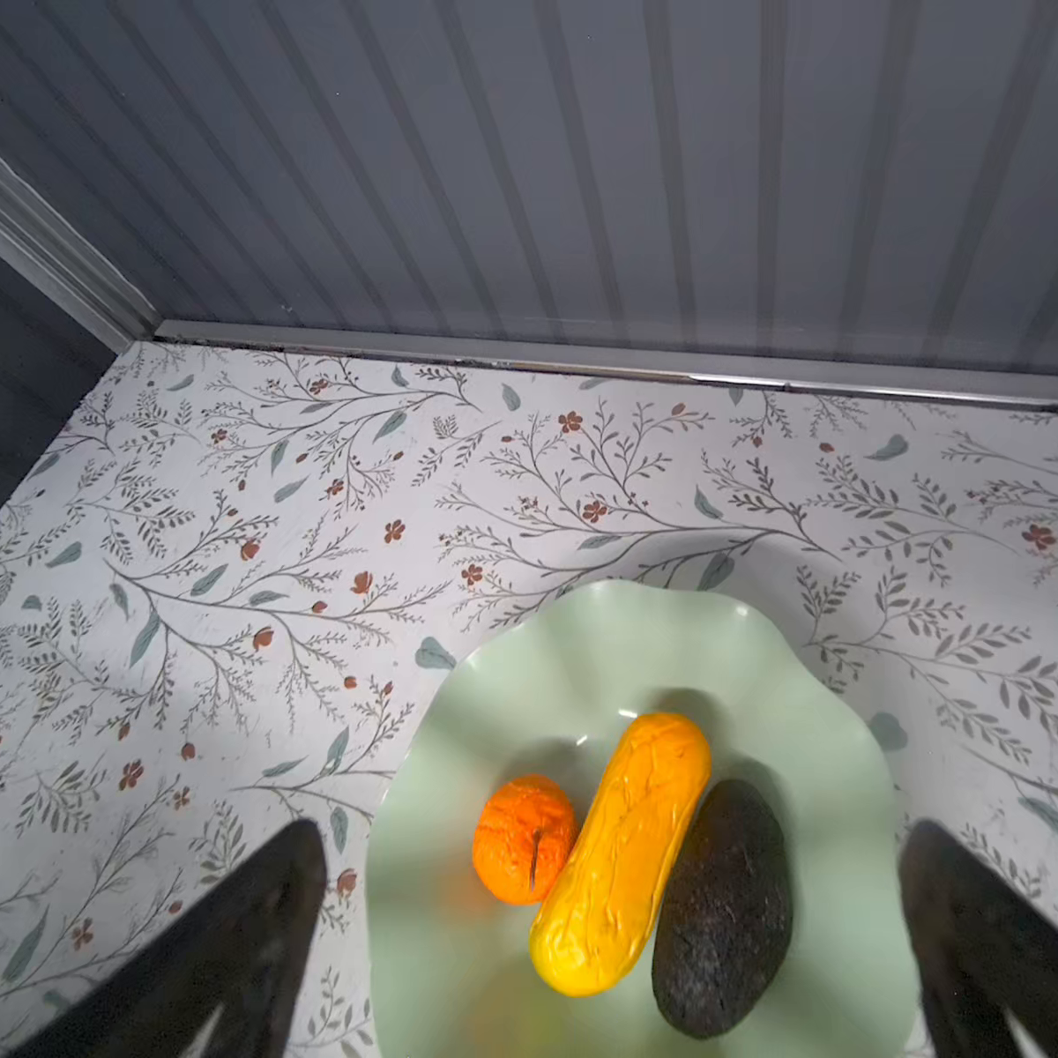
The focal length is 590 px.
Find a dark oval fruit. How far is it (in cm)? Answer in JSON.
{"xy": [724, 927], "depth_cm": 23.6}
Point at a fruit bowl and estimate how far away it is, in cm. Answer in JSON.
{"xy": [629, 648], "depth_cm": 30.5}
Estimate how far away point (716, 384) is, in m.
0.426
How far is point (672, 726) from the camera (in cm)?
28.1
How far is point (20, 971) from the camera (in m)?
0.333
